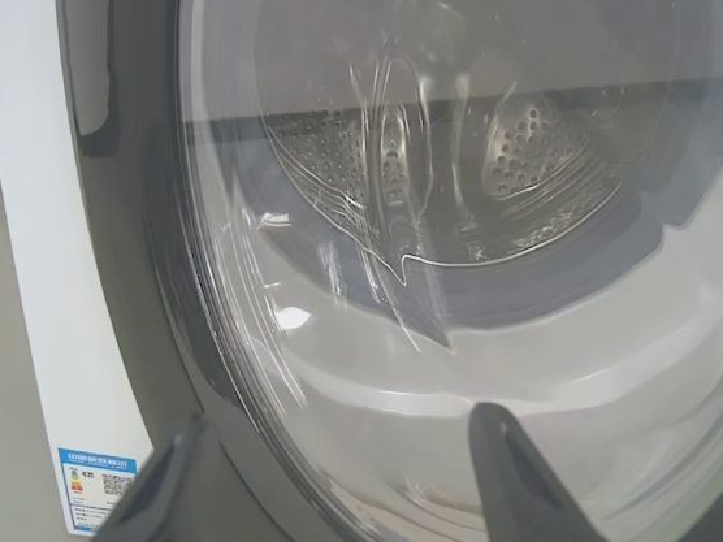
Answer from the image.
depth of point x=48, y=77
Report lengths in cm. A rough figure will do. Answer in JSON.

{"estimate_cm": 38}

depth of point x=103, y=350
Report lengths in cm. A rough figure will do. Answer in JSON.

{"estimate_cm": 46}

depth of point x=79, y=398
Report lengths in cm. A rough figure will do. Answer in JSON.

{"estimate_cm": 49}

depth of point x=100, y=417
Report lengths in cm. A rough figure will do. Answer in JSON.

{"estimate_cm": 49}

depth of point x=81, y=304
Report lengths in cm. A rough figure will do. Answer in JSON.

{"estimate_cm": 45}

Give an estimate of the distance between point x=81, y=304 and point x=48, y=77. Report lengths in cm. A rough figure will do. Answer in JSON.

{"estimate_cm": 15}

